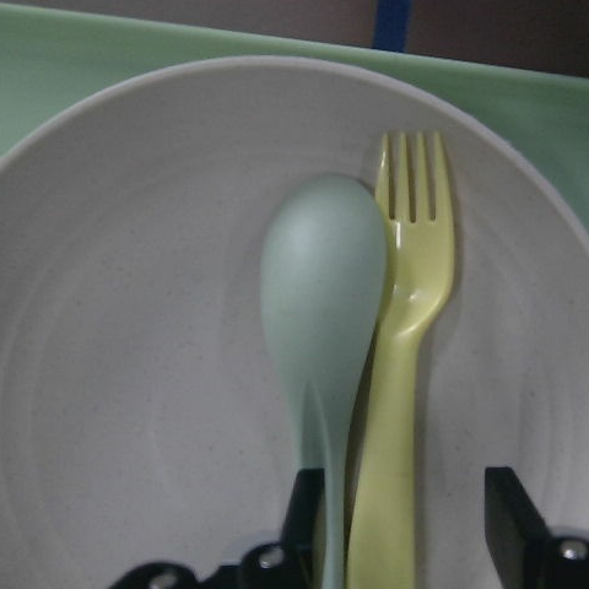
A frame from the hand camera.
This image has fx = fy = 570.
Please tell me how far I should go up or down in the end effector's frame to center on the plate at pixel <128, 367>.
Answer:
up by 3.4 centimetres
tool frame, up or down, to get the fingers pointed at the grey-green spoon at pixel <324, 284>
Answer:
up
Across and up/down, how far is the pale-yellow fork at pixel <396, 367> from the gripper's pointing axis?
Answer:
left by 0.2 centimetres, then up by 3.6 centimetres
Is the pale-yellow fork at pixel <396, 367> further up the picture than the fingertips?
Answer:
yes
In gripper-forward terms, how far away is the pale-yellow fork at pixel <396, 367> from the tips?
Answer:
1.1 centimetres
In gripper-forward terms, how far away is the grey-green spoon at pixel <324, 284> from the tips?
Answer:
1.0 centimetres
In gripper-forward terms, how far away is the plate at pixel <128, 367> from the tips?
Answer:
1.7 centimetres
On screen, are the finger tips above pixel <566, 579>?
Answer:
yes
